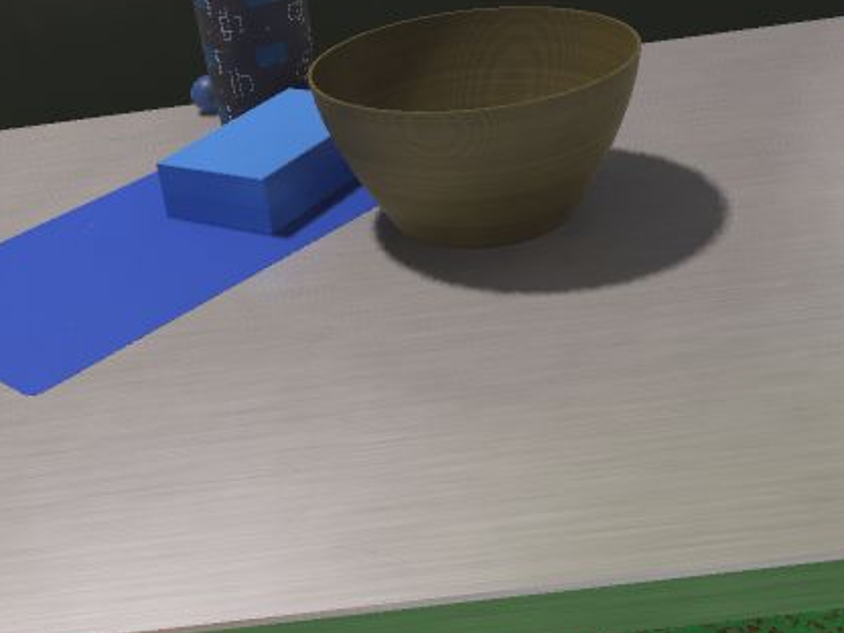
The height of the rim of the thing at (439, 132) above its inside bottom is 10.1 cm.
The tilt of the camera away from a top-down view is 61 deg.
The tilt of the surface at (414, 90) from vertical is 22 deg.
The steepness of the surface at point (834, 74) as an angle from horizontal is 0 deg.
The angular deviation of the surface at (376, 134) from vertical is 13 deg.
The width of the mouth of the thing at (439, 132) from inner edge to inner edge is 20.6 cm.
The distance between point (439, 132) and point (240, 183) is 18.0 cm.
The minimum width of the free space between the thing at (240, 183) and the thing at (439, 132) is 2.9 cm.
